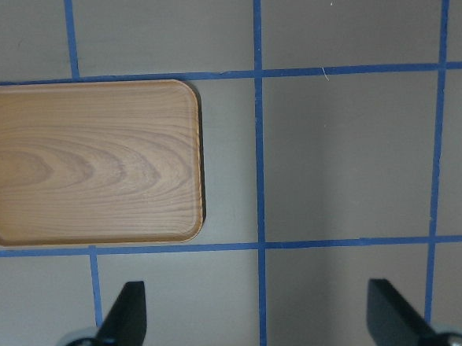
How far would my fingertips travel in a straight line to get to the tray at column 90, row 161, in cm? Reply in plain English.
Distance from the claw tips to the tray at column 90, row 161 is estimated at 39.8 cm.
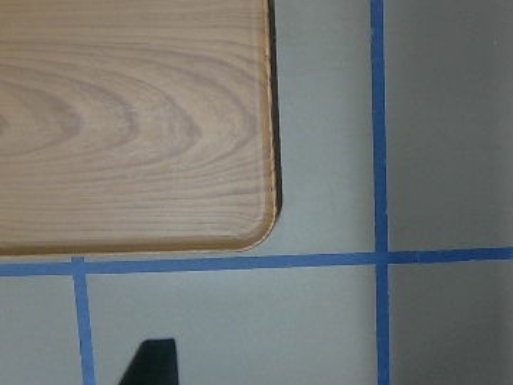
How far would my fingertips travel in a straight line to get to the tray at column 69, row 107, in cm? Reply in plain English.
Distance from the claw tips to the tray at column 69, row 107 is estimated at 40.7 cm.
